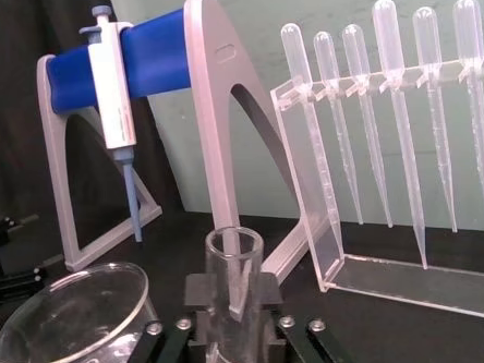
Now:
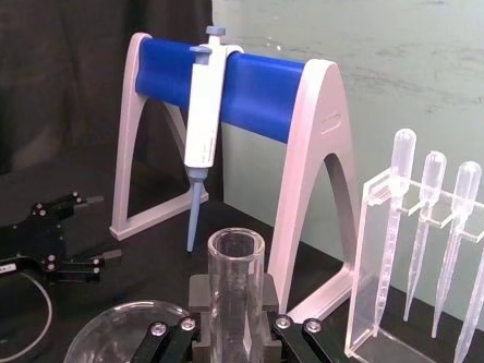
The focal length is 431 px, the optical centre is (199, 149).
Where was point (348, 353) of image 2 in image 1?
[323, 287]
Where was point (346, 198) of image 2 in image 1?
[272, 134]
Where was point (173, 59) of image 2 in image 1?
[76, 63]
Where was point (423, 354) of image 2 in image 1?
[392, 260]
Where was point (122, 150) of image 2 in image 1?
[56, 176]
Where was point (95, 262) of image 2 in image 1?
[35, 271]
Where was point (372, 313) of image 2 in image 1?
[331, 233]
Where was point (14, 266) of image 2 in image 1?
out of view
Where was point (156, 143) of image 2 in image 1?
[107, 189]
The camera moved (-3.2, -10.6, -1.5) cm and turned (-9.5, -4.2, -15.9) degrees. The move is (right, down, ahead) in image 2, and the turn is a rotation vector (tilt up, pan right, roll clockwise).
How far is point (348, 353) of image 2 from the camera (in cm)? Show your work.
Same point in image 1: (323, 287)
Lens distortion: small
Corrected for the turn = (323, 287) rotated by (9.5, 4.2, 15.9) degrees = (319, 246)
Shift in y = 246 - 353 = -107 px
Pixels from centre = 246 - 149 = 97 px
Depth = (focal length · move down - pixels from centre · move ahead) / shift = (431 · (-10.6) - 97 · (-1.5)) / (-107) = (-4568.6 - (-145.5)) / (-107) = -4423.1 / (-107) = 41.3 cm
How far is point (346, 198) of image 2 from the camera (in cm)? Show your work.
Same point in image 1: (272, 134)
Lens distortion: small
Corrected for the turn = (272, 134) rotated by (9.5, 4.2, 15.9) degrees = (317, 87)
Shift in y = 87 - 198 = -111 px
Pixels from centre = 87 - 149 = -62 px
Depth = (focal length · move down - pixels from centre · move ahead) / shift = (431 · (-10.6) - (-62) · (-1.5)) / (-111) = (-4568.6 - 93) / (-111) = -4661.6 / (-111) = 42.0 cm
